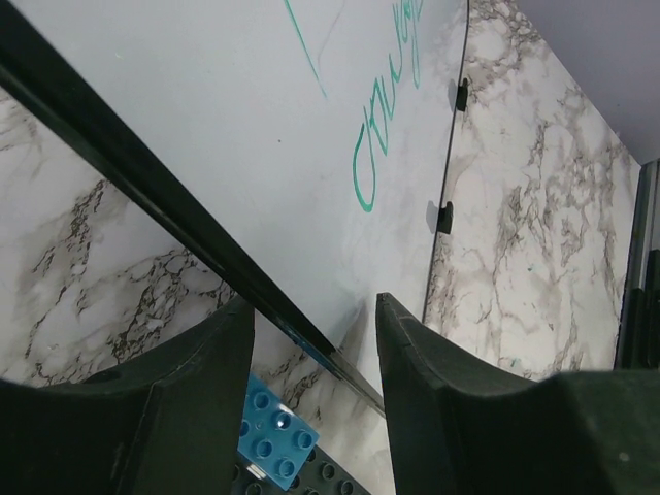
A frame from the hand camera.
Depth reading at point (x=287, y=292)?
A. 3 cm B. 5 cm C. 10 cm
C.
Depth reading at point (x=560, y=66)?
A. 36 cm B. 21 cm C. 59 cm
C.
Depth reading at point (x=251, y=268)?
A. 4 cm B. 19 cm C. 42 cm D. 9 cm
D.
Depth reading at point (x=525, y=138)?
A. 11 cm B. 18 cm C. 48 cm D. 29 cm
C.
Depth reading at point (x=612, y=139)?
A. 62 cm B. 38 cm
A.
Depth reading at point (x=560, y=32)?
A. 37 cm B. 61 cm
B.
